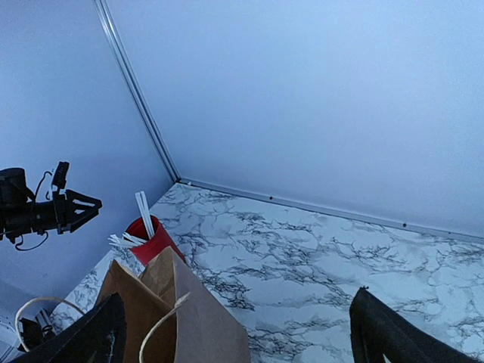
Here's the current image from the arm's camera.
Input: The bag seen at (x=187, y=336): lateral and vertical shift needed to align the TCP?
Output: left 2.0 inches, down 6.1 inches
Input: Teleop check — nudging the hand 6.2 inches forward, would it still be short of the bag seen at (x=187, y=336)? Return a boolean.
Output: false
